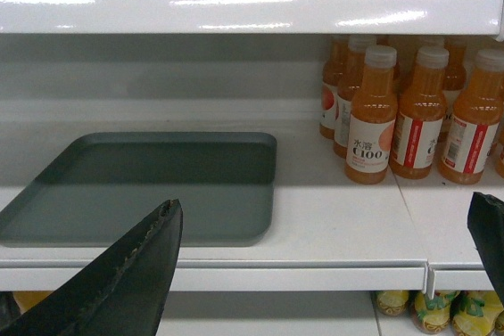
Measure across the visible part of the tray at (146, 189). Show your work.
True size ≈ 34.9 cm
Edges: (24, 189), (272, 189)
Size in pixels = 272 - 24 = 248 px
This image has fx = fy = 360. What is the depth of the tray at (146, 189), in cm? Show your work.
Distance = focal length * true size / size in pixels = 360 * 34.9 / 248 = 50.7 cm
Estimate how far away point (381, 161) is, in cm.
51.0
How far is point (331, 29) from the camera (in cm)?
26.7
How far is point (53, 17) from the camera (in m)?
0.255
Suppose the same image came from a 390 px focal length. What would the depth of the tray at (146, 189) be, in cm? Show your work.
Distance = focal length * true size / size in pixels = 390 * 34.9 / 248 = 54.9 cm
